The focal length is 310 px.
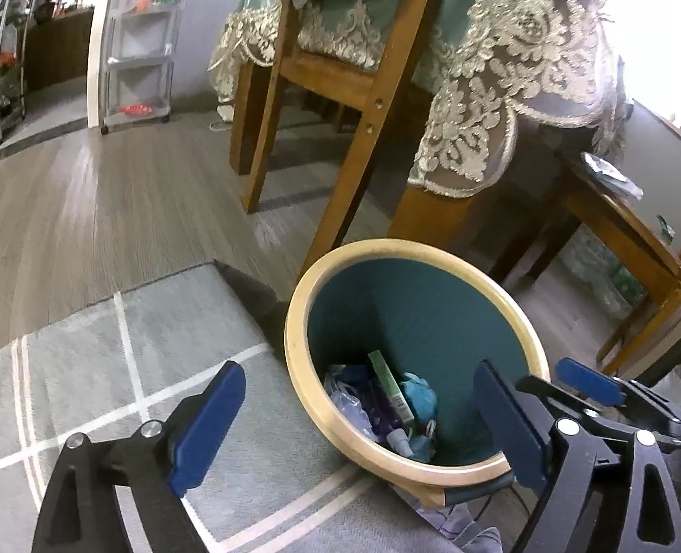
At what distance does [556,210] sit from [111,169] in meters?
1.262

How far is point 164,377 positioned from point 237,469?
8.9 centimetres

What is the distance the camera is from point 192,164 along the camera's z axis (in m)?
0.884

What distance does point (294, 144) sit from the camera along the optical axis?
1.164 meters

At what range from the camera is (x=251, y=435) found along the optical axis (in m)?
0.188

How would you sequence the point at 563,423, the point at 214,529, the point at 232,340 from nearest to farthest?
the point at 563,423, the point at 214,529, the point at 232,340

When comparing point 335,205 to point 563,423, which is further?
point 335,205

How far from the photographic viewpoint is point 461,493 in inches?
6.19

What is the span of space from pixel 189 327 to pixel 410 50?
0.392 meters

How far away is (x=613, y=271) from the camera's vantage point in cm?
90.8

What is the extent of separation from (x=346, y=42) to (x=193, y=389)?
0.549 m

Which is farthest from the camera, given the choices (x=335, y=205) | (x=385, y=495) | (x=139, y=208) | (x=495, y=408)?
(x=139, y=208)

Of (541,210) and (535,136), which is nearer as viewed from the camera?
(535,136)

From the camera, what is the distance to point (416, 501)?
17.2 centimetres

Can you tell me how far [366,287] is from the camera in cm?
34.9

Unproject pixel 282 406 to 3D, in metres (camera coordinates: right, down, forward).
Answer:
(-0.043, 0.095, 0.208)

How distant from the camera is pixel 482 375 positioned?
3.89 inches

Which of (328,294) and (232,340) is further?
(328,294)

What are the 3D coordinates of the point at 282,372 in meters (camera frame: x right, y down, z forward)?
(-0.046, 0.074, 0.229)

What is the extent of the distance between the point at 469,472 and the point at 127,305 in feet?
1.007

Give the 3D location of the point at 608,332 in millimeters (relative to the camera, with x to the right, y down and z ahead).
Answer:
(990, 204, 806)

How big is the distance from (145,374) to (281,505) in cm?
13.8

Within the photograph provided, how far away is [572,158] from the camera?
44.8 cm
